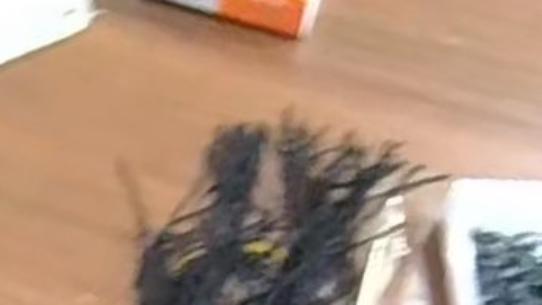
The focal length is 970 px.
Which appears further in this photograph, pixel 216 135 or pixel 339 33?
pixel 339 33

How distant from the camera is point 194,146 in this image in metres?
0.479

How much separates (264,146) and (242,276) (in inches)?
3.19

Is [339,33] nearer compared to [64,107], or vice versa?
[64,107]

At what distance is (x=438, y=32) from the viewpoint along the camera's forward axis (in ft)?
1.843

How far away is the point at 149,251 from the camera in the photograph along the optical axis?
435 millimetres

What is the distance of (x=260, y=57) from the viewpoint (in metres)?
0.526

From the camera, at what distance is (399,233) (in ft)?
1.490

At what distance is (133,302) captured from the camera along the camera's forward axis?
1.375 feet

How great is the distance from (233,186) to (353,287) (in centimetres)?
7.5

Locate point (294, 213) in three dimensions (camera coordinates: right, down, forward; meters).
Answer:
(0.011, 0.028, 0.452)

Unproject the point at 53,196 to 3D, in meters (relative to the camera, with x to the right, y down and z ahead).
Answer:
(-0.102, 0.021, 0.451)

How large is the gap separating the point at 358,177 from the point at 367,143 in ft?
0.079

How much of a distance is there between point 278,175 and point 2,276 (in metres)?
0.138

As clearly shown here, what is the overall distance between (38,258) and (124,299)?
45mm

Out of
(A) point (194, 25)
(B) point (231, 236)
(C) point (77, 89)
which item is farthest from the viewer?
(A) point (194, 25)

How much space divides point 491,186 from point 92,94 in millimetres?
198

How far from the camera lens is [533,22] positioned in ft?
1.882

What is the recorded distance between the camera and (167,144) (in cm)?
47.8

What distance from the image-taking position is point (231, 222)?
0.447 meters

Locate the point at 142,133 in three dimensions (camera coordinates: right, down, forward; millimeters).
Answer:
(-63, -9, 479)

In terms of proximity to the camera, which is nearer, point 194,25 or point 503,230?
point 503,230

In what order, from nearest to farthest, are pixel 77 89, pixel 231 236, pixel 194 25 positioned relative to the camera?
pixel 231 236
pixel 77 89
pixel 194 25
